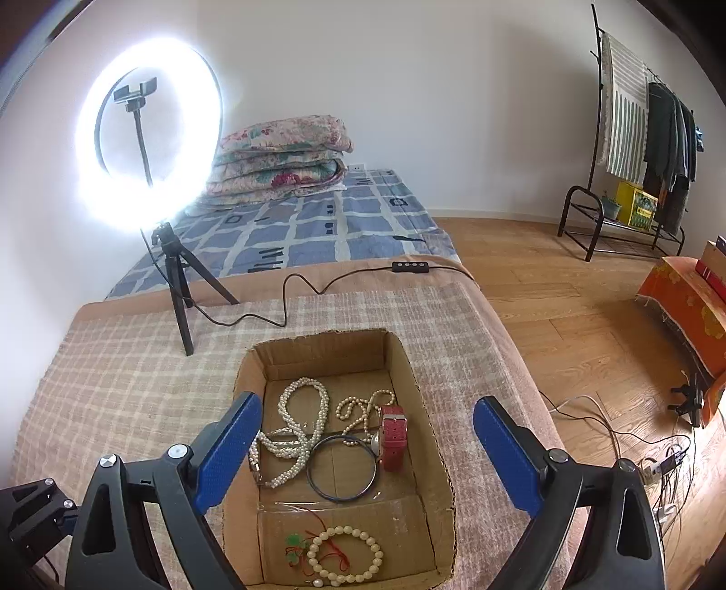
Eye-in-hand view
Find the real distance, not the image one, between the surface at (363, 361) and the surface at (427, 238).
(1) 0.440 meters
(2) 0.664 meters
1
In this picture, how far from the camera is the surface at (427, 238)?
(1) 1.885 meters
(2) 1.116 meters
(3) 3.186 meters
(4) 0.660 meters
4
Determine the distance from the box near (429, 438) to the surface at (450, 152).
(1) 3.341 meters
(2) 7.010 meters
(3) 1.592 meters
3
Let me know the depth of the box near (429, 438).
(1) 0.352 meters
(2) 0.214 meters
2
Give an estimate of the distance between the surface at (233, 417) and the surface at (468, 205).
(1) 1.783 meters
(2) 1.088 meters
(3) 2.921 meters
1
